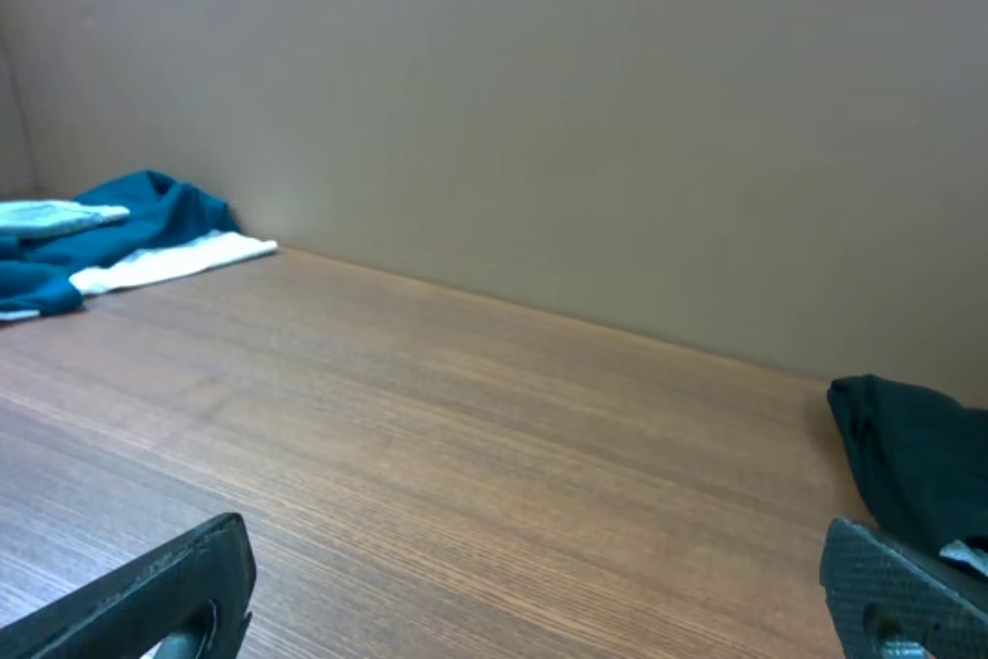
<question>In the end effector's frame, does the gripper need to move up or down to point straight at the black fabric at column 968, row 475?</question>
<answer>Down.</answer>
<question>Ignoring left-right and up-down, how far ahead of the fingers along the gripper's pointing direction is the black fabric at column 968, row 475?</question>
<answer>248 millimeters.</answer>
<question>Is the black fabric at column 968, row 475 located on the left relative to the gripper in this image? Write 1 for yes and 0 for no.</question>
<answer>0</answer>
